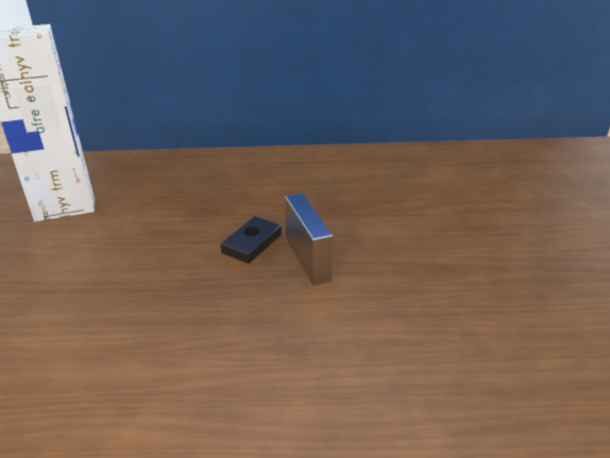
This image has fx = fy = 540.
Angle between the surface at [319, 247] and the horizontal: 90 degrees
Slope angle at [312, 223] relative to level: 0 degrees
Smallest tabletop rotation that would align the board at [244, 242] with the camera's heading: 32 degrees
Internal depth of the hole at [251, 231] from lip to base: 0.7 cm
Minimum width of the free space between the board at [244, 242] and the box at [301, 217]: 1.0 cm
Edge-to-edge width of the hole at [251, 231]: 1.8 cm
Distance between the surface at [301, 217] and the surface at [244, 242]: 7.4 cm
